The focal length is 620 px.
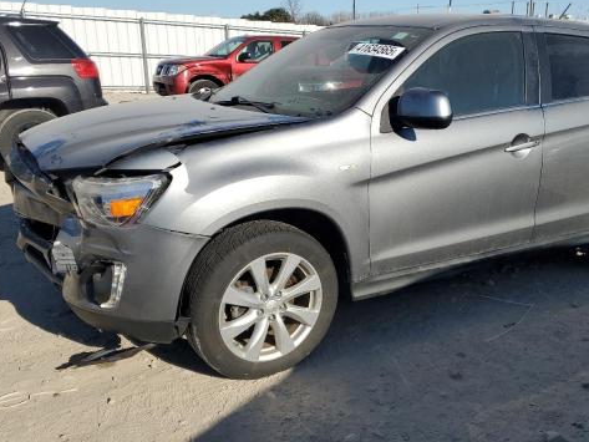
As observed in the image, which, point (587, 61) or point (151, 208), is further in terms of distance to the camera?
point (587, 61)

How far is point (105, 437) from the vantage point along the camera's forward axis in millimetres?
2664

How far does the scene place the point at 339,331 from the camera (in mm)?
3594

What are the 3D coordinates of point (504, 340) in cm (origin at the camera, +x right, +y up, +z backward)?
(119, -68, -347)

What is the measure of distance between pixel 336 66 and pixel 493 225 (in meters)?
1.32

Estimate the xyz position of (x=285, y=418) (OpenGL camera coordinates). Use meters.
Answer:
(-0.04, -0.88, -2.78)

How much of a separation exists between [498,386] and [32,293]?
2.91 meters

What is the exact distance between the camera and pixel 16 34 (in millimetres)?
7237

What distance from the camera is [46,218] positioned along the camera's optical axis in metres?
3.13

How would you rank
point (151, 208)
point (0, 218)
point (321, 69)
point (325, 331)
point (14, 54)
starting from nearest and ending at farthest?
1. point (151, 208)
2. point (325, 331)
3. point (321, 69)
4. point (0, 218)
5. point (14, 54)

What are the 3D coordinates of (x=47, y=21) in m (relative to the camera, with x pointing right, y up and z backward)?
(-2.91, 2.36, -7.55)

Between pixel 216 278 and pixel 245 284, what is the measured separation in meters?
0.23

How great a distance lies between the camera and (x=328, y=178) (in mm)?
3018

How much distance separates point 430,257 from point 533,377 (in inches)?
32.5

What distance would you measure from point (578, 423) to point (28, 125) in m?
6.54

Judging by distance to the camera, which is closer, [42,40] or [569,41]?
[569,41]

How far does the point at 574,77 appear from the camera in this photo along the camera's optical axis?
13.0ft

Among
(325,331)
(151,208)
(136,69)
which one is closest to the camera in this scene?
(151,208)

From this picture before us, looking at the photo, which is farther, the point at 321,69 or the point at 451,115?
the point at 321,69

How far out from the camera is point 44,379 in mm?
3106

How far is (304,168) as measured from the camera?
2.96 meters

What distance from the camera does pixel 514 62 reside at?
372 centimetres

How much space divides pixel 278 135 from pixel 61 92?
5.15 m
